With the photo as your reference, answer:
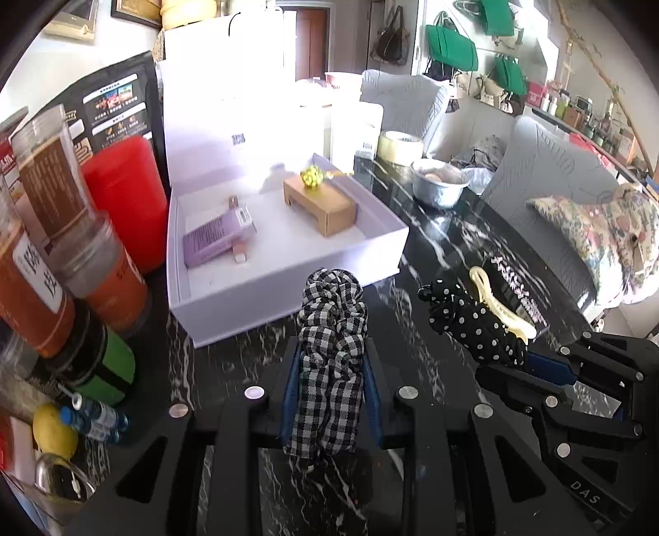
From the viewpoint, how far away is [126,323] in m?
0.18

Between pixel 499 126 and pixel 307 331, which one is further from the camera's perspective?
pixel 499 126

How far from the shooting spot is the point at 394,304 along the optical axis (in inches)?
9.49

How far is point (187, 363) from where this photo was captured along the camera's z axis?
0.19 meters

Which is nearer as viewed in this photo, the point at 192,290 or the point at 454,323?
the point at 454,323

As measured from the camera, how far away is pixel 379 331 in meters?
0.22

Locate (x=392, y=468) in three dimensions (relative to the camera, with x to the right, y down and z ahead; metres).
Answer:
(0.047, 0.137, 0.142)

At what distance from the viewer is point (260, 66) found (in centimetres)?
32.4

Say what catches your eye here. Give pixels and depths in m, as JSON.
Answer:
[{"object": "purple carton", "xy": [218, 239], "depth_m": 0.252}, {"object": "small yellow-green ornament", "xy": [310, 176], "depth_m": 0.289}, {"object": "cardboard box", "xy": [321, 204], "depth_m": 0.279}, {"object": "black-and-white checked scrunchie", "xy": [331, 329], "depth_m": 0.105}, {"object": "tape roll", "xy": [399, 146], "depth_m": 0.450}, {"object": "metal bowl", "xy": [438, 186], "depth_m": 0.320}]

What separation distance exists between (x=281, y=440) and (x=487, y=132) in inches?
96.71

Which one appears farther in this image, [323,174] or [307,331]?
[323,174]

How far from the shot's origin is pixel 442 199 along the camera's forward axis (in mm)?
339

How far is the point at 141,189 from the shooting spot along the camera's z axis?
196 millimetres

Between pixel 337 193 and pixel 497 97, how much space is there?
98.68 inches

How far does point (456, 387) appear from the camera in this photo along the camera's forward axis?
0.18 m

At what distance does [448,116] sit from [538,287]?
6.915ft

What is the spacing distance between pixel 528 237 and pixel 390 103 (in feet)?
1.93

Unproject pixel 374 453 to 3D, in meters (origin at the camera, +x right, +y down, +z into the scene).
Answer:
(0.034, 0.127, 0.151)
